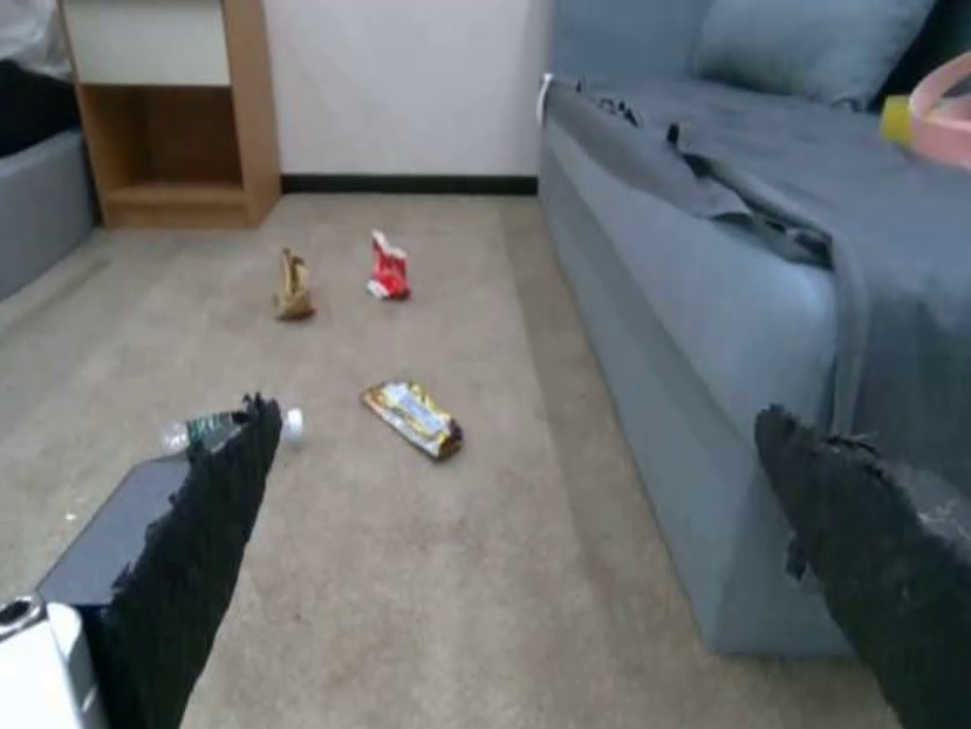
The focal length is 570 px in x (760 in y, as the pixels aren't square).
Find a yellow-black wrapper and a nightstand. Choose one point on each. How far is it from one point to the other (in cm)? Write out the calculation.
Yellow-black wrapper: pixel (405, 407), depth ≈ 86.1 cm
Nightstand: pixel (171, 73), depth ≈ 137.8 cm
Gap across the image ≈ 88.5 cm
Depth gap = 137.8 - 86.1 = 51.7 cm
Total distance = √(gap across the image² + depth gap²) = √(88.5² + 51.7²) = 102.5 cm
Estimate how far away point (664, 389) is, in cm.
65.4
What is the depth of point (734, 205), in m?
0.497
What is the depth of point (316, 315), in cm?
112.7
